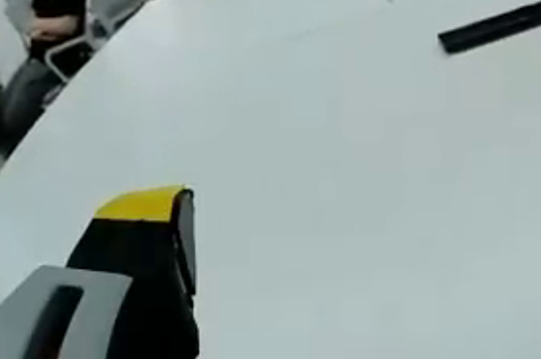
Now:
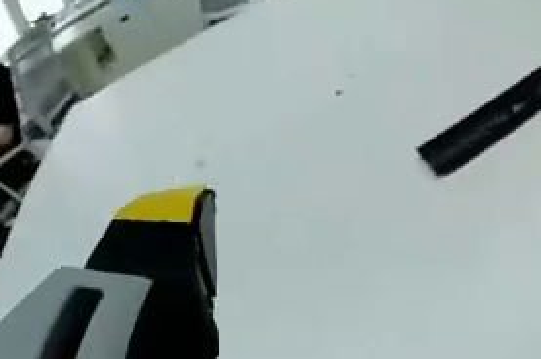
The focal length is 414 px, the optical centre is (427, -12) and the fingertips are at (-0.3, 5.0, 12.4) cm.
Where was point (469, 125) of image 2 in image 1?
[481, 25]
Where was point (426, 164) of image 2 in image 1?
[442, 45]
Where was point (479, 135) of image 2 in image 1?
[488, 32]
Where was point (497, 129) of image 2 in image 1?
[503, 30]
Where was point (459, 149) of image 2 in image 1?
[471, 38]
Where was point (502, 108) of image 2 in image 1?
[510, 18]
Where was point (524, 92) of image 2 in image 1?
[529, 11]
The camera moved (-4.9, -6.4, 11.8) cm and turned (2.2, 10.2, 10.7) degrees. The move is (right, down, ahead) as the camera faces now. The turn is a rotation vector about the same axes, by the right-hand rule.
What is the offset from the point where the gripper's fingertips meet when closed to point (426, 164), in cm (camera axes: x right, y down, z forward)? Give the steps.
Same point in image 1: (442, 45)
Lens distortion: too large to triangulate
Depth by eye ≈ 33.9 cm
Right of the camera ≈ 0.0 cm
Down from the camera ≈ 15.4 cm
Offset = (right, down, depth) - fingertips = (0.0, 15.4, 33.9) - (-0.3, 5.0, 12.4) = (0.3, 10.4, 21.5) cm
Between the fingers? no
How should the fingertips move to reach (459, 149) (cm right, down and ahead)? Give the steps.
Same point in image 1: (471, 38)
Lens distortion: too large to triangulate
Depth by eye ≈ 33.0 cm
Right of the camera ≈ 2.8 cm
Down from the camera ≈ 13.5 cm
Offset = (right, down, depth) - fingertips = (2.8, 13.5, 33.0) - (-0.3, 5.0, 12.4) = (3.1, 8.5, 20.6) cm
Between the fingers? no
